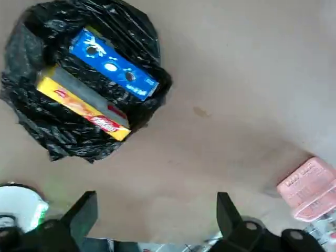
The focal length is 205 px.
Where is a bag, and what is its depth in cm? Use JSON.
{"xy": [83, 79], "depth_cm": 46.2}
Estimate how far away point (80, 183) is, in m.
0.66
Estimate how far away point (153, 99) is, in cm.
49.1
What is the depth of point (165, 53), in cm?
47.6
